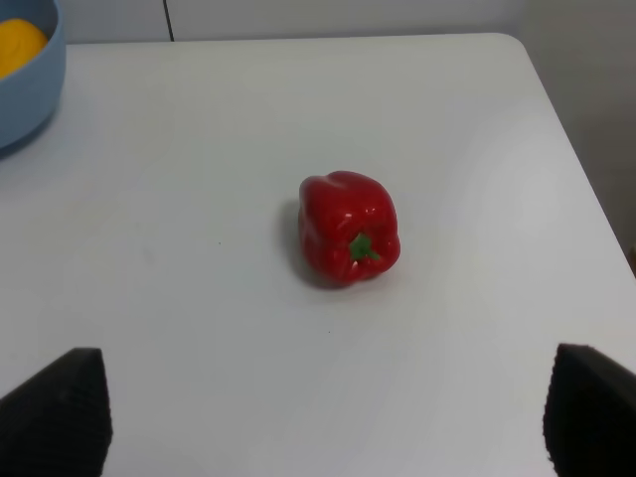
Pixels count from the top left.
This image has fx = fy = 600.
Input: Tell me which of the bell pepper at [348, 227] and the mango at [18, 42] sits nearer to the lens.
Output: bell pepper
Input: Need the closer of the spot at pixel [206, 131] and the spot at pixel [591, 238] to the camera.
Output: spot at pixel [591, 238]
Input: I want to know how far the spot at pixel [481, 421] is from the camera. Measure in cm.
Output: 39.0
